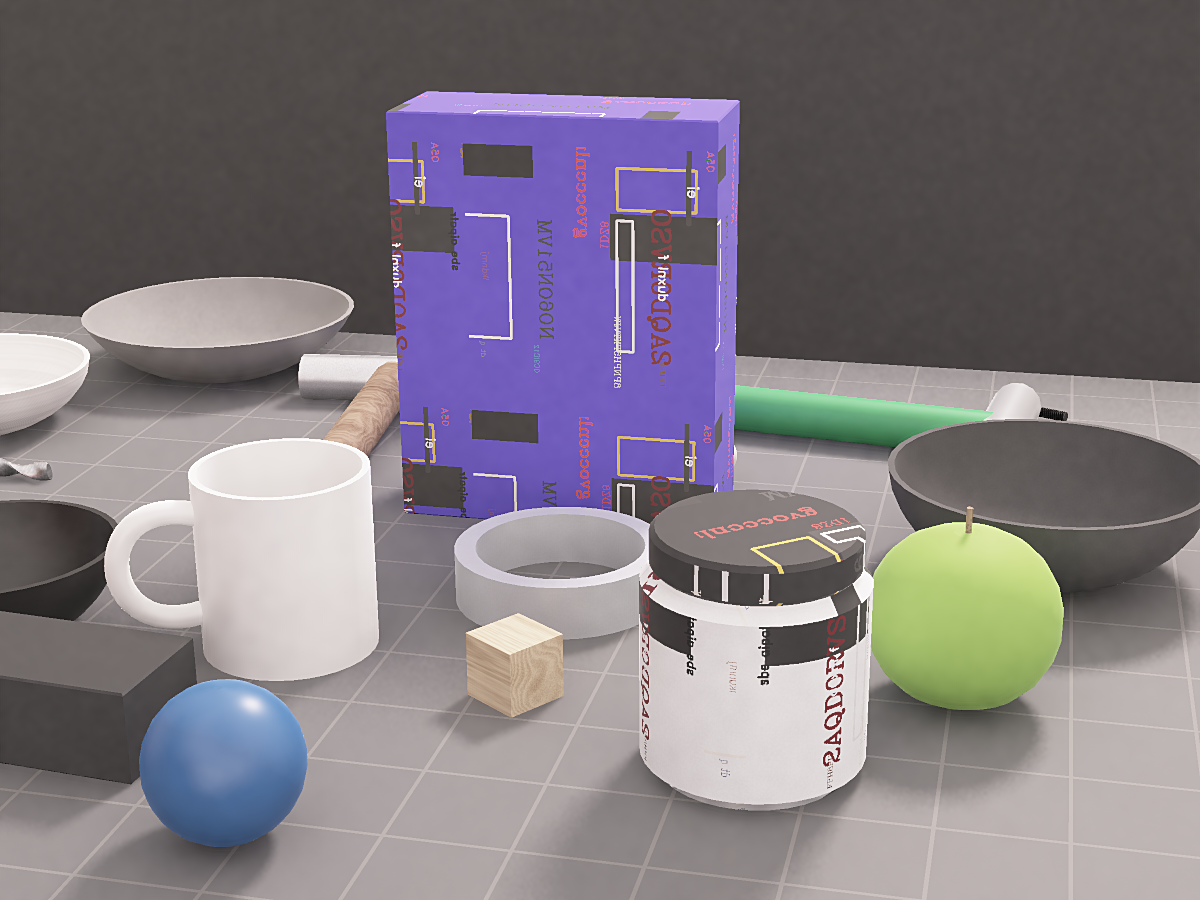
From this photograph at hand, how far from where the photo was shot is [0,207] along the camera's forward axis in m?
1.570

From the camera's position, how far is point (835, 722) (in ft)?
2.165

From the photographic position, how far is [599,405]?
2.953ft

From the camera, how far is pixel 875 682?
2.500 ft

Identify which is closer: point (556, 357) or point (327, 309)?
point (556, 357)

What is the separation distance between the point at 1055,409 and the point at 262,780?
2.016 ft

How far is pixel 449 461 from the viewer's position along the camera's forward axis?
3.044 feet

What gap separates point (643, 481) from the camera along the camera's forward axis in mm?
908

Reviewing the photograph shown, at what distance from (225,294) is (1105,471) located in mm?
608

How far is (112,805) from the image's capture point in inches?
26.57

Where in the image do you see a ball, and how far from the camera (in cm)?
(223,763), 61.8 cm

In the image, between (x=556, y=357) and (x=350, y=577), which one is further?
(x=556, y=357)

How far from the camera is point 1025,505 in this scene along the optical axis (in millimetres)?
917

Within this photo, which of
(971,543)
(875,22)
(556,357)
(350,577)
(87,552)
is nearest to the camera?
(971,543)

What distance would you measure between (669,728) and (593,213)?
0.292m

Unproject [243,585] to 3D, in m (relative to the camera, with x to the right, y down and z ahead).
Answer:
(-0.143, 0.054, 0.756)

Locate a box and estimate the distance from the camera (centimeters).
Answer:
(564,300), 88.7 centimeters

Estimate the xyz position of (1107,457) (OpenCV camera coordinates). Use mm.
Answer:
(247, 4, 913)

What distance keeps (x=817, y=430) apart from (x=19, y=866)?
527mm
